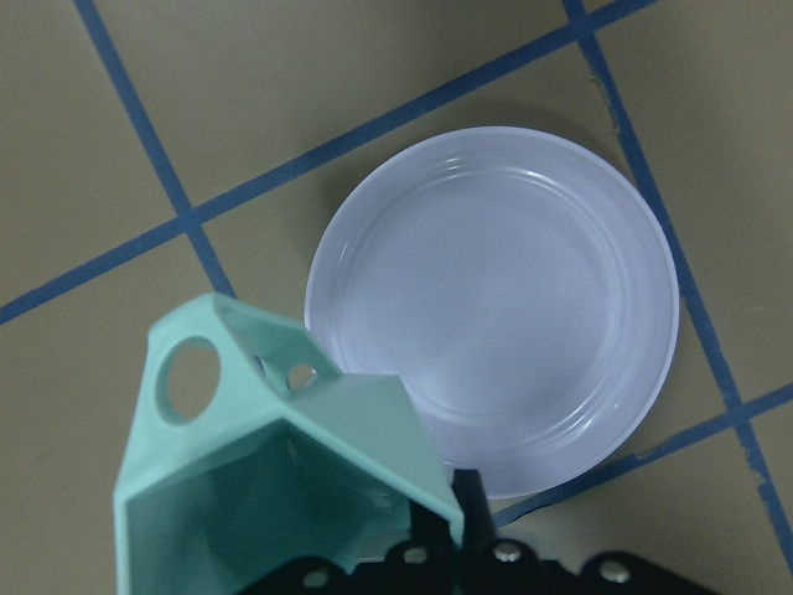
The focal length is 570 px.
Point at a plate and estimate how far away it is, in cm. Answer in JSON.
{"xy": [521, 336], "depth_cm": 33.2}
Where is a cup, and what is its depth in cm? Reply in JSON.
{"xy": [279, 476], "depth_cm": 22.0}
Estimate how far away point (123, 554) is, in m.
0.134
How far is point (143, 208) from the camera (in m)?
0.328
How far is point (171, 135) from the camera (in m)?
0.323
